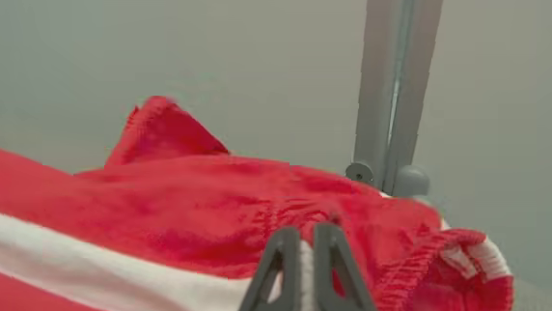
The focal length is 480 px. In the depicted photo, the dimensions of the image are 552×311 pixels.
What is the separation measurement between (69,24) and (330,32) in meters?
0.38

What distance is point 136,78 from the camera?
66.0 centimetres

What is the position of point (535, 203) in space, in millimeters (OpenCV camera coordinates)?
(267, 49, 480)

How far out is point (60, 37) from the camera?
2.271ft

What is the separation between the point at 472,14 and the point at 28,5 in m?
0.59

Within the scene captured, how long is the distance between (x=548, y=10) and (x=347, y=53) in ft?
0.61

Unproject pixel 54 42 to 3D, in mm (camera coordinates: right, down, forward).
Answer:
(-313, -158, 701)

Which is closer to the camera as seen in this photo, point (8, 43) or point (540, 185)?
point (540, 185)

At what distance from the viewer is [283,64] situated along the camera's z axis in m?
0.55

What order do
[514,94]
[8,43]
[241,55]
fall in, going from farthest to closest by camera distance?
1. [8,43]
2. [241,55]
3. [514,94]

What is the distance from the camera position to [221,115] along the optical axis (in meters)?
0.62

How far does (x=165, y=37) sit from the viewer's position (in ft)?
2.00

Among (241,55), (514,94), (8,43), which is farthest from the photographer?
(8,43)

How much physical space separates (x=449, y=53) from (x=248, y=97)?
23.8cm

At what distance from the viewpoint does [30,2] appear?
69.0 centimetres

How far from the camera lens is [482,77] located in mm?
458

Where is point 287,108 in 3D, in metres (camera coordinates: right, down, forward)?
(0.014, -0.054, 0.572)

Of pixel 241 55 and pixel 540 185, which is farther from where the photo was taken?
pixel 241 55

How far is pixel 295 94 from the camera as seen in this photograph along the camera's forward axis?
0.56 metres

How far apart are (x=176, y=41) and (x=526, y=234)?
0.46m

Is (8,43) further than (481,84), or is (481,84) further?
(8,43)

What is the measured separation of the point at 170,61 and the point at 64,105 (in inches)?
9.34

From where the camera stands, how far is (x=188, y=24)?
585 millimetres
